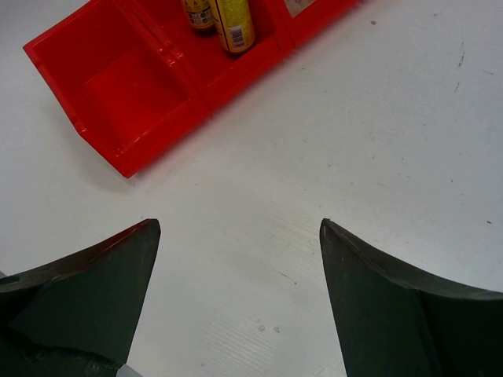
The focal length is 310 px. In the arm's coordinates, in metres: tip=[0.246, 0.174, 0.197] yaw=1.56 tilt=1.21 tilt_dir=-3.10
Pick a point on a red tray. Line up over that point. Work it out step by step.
Red tray: pixel (135, 80)
Spot straight below the gripper: (269, 263)
Error right in the image ≈ -0.172 m
Error up in the image ≈ 0.232 m
Image right, in the arm's axes = (cos(yaw), sin(yaw)) = (cos(1.56), sin(1.56)) = (0.011, 1.000)
Image up, in the arm's axes = (-sin(yaw), cos(yaw)) = (-1.000, 0.011)
Move = error right · image right + error up · image up = -0.172 · (0.011, 1.000) + 0.232 · (-1.000, 0.011) = (-0.234, -0.169) m
Target = tip + move = (0.246, 0.174) + (-0.234, -0.169) = (0.012, 0.005) m
Length of the move = √((-0.234)² + (-0.169)²) = 0.289 m
Lined up before moving (within 0.02 m)? 0.289 ≥ 0.02, so no
